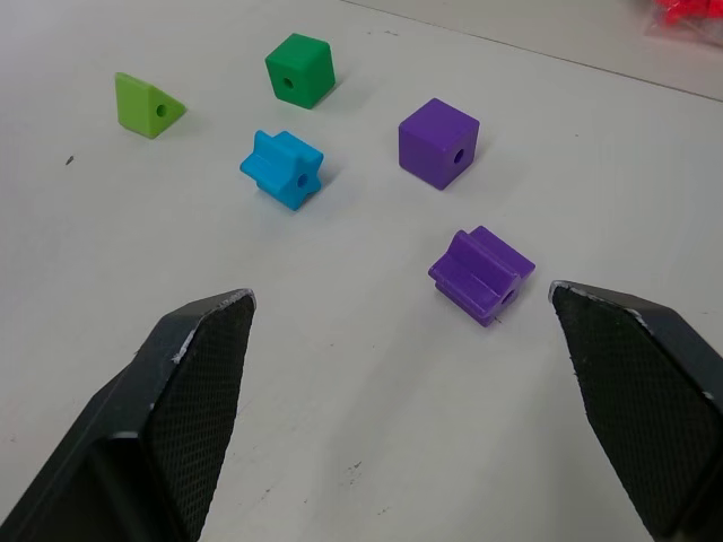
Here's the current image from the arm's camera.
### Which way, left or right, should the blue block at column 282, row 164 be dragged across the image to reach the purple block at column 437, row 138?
right

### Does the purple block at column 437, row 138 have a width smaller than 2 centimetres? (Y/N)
N.

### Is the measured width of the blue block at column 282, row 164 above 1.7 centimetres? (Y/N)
Y.

